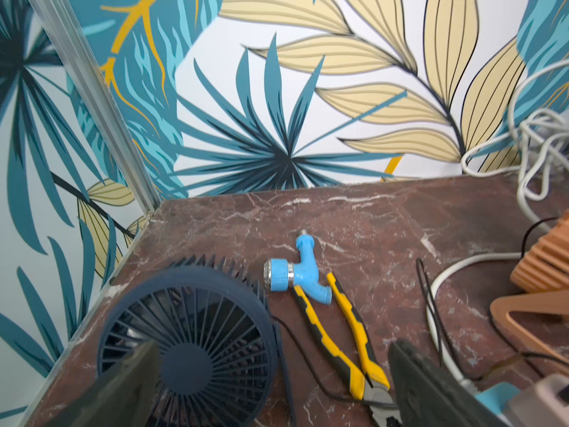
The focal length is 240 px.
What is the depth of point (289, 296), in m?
0.31
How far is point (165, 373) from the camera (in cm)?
17.3
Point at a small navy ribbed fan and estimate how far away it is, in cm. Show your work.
Position in the image: (190, 351)
Opposite edges: (101, 341), (275, 341)
Apparent size = 275 - 101 = 174 px
Real size ≈ 12.2 cm
Depth = focal length × real size / apparent size = 240 × 12.2 / 174 = 16.8 cm
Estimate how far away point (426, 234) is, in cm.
35.8
